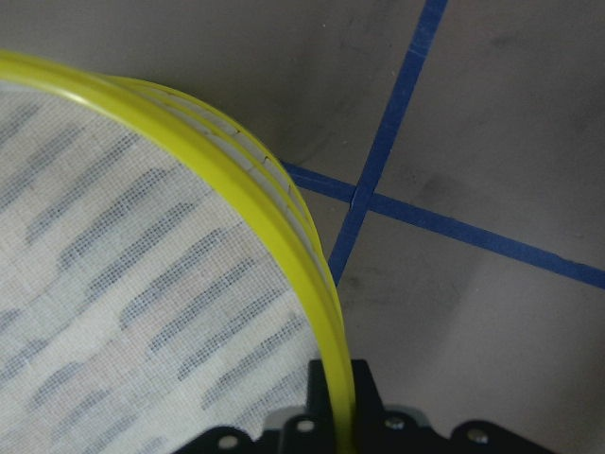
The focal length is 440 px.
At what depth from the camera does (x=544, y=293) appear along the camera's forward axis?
25.1 centimetres

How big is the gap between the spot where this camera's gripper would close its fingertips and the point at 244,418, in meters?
0.038

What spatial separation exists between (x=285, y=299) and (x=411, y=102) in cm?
12.7

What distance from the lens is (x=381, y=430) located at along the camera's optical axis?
0.110 metres

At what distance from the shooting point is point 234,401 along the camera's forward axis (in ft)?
0.538

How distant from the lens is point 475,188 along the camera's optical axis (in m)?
0.234

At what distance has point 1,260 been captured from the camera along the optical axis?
14.7 centimetres

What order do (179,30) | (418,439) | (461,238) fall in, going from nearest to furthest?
1. (418,439)
2. (179,30)
3. (461,238)

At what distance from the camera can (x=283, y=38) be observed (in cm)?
21.3

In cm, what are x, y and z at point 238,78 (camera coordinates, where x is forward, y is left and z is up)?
(21.7, 3.5, 7.3)

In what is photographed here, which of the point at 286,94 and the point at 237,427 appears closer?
the point at 237,427

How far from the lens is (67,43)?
212mm

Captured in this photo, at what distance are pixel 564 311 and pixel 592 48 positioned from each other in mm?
144

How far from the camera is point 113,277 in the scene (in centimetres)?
15.1

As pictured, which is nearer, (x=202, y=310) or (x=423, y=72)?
(x=202, y=310)

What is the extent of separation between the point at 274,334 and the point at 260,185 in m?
0.063

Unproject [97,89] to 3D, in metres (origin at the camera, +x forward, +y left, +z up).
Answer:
(0.110, 0.053, 0.034)

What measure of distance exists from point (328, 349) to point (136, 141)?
3.45 inches

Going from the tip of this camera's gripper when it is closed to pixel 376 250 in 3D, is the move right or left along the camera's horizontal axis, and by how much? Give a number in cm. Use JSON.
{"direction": "right", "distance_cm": 2.7}

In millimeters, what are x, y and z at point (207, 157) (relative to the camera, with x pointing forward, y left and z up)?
(111, 26, 17)

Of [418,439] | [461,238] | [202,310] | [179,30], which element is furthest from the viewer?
[461,238]

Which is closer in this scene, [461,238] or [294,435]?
[294,435]

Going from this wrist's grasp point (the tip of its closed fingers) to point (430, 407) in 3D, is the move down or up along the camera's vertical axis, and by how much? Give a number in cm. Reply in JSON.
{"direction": "down", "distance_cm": 5.3}

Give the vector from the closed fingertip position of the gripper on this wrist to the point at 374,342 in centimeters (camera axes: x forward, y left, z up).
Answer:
(9.8, -2.8, -1.0)

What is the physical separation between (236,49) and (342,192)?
0.292 feet

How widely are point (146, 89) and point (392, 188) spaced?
5.08 inches

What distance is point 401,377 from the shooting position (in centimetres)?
26.4
